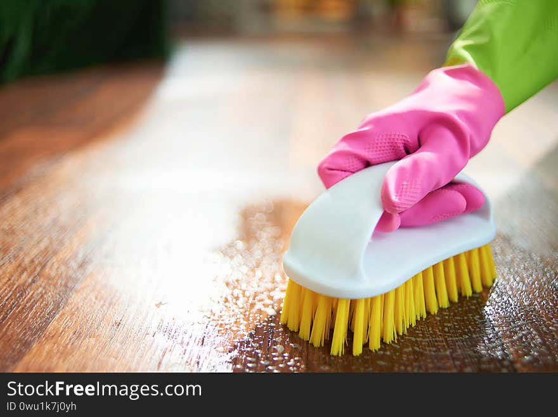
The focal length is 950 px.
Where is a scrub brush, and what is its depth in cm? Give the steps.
Position in the image: (377, 265)
Opposite edges: (288, 286), (495, 235)
Span in pixels = sqrt((495 - 288)^2 + (286 - 235)^2) = 213 px
Physical span: about 13.7 cm
Distance = focal length * physical span / span in pixels = 950 * 13.7 / 213 = 61.1 cm
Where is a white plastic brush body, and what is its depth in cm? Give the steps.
Position in the image: (366, 254)
Opposite edges: (285, 254), (494, 225)
Span in pixels = sqrt((494 - 285)^2 + (254 - 225)^2) = 211 px
Physical span: about 13.3 cm
Distance = focal length * physical span / span in pixels = 950 * 13.3 / 211 = 59.9 cm
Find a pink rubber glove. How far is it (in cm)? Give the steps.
Position in the image: (423, 146)
Opposite edges: (328, 187), (493, 83)
Span in pixels = sqrt((493 - 328)^2 + (187 - 83)^2) = 195 px
Physical span: about 12.9 cm
Distance = focal length * physical span / span in pixels = 950 * 12.9 / 195 = 62.8 cm
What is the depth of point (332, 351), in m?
0.61
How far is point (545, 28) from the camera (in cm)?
66.4
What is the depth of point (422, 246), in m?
0.62
